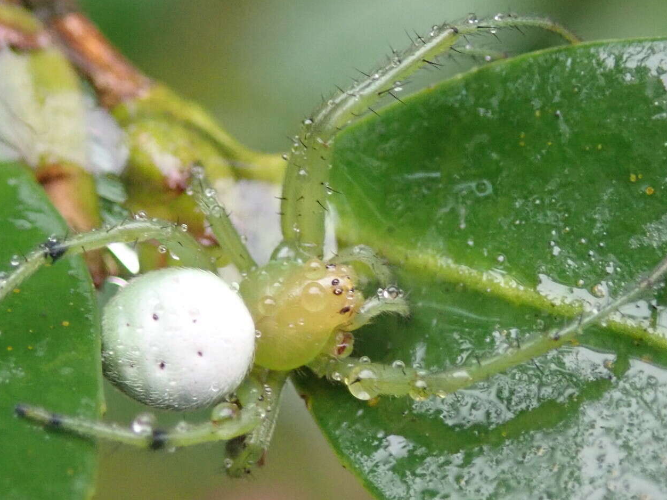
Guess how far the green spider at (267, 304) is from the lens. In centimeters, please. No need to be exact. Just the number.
4
